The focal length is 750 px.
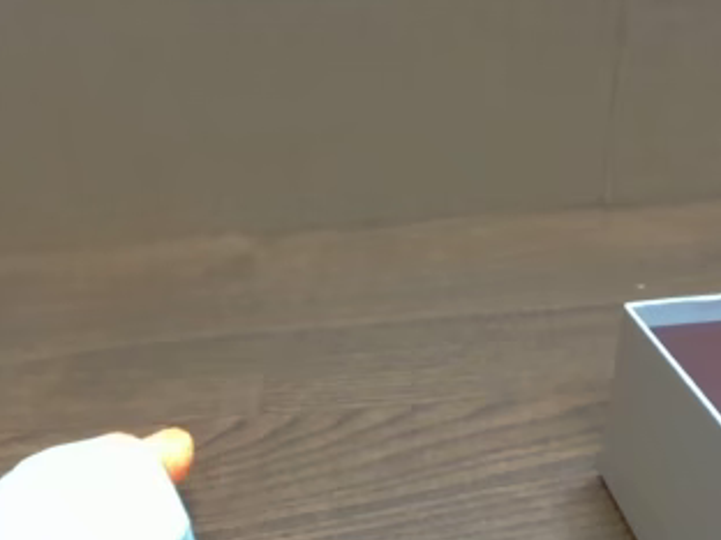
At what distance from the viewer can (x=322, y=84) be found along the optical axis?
56.8 centimetres

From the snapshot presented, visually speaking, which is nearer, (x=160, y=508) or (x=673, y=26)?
(x=160, y=508)

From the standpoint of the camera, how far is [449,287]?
51.9 centimetres

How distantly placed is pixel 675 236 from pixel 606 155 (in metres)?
0.086

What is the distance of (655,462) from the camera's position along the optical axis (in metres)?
0.283

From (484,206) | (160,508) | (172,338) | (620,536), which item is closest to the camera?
(160,508)

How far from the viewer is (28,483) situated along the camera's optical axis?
25.4 centimetres

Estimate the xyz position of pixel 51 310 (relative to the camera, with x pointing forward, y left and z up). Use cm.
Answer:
(52.3, 21.8, -2.9)

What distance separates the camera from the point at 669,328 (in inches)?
11.83

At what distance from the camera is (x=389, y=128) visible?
0.587 metres

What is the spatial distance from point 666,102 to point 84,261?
18.61 inches

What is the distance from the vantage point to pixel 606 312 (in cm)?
47.9

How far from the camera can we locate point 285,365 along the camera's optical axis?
0.443 metres

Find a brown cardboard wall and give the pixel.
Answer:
[290,58]

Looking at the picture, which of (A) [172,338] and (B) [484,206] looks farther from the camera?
(B) [484,206]

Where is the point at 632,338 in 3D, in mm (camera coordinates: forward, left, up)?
(296, -106, -27)

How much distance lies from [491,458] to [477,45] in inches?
12.88

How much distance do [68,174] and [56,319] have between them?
0.133 m
